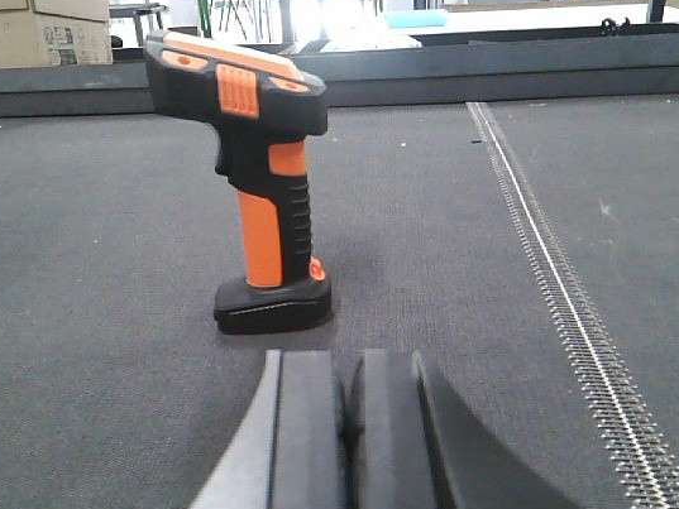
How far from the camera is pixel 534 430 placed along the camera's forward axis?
0.318 meters

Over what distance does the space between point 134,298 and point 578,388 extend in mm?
305

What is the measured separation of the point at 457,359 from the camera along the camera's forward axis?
374 millimetres

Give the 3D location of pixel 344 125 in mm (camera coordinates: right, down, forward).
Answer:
(6, -179, 859)

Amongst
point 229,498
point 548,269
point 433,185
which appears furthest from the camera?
point 433,185

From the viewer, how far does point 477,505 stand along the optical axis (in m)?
0.072

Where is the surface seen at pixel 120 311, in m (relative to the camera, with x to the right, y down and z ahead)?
(-0.155, 0.040, 0.447)

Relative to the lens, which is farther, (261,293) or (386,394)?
(261,293)

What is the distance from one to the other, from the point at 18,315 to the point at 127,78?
0.627 meters

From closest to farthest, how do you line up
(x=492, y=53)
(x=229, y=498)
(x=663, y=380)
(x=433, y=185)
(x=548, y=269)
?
(x=229, y=498)
(x=663, y=380)
(x=548, y=269)
(x=433, y=185)
(x=492, y=53)

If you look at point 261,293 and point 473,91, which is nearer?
point 261,293

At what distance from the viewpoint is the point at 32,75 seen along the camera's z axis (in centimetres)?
99.0

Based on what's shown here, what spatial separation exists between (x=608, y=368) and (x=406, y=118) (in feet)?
1.926

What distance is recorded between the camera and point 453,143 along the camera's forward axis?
0.758 meters

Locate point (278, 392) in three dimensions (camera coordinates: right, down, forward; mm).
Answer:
(-10, 21, 99)

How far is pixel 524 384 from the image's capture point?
349 millimetres

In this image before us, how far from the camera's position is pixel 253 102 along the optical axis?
1.102ft

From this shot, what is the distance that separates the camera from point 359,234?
0.541 meters

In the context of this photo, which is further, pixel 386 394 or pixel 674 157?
pixel 674 157

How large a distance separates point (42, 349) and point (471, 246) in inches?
12.57

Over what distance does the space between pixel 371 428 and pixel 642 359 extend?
32.1cm

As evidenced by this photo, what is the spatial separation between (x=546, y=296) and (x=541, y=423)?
0.426 ft

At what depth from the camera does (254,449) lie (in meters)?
0.088
